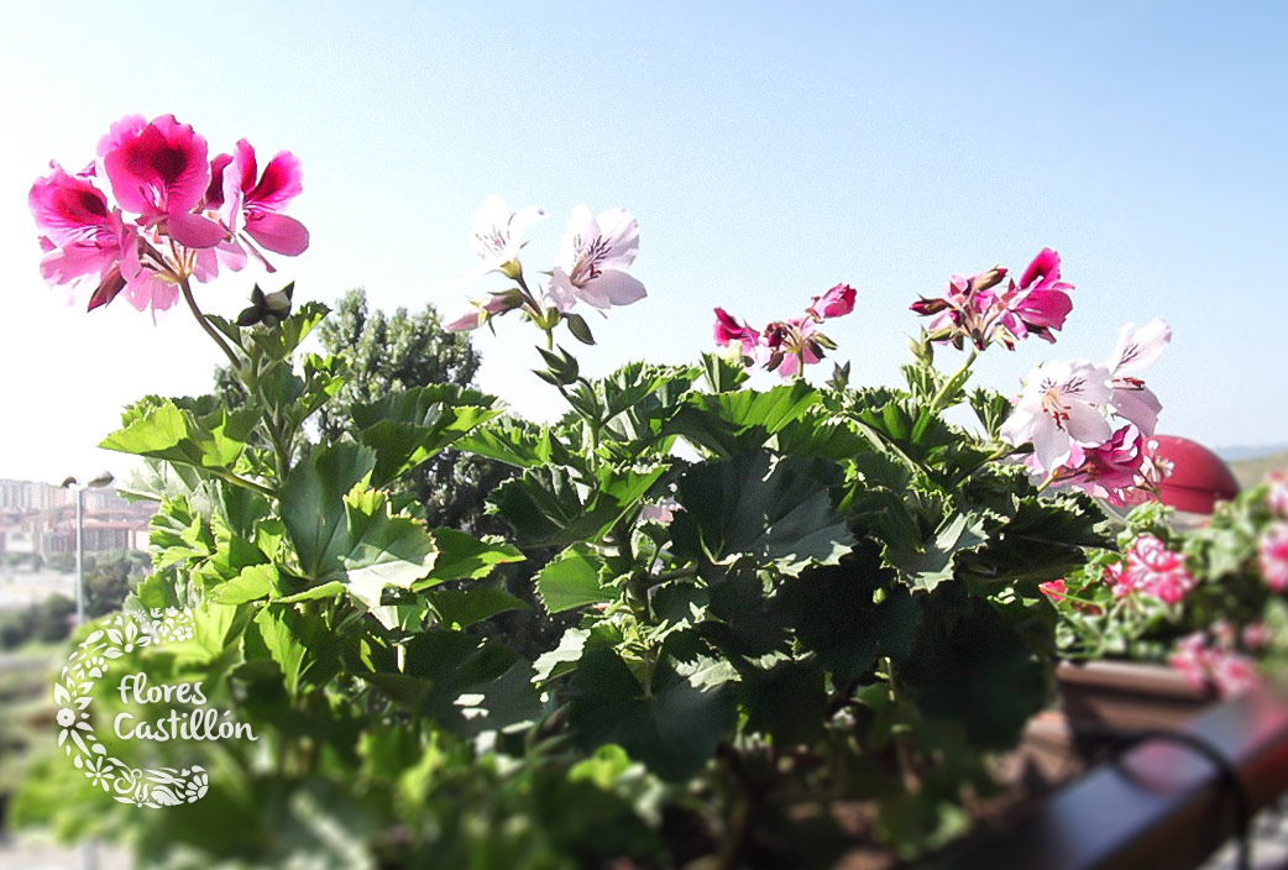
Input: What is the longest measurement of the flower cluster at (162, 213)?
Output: About 108 millimeters.
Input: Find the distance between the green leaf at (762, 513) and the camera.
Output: About 571 millimeters.
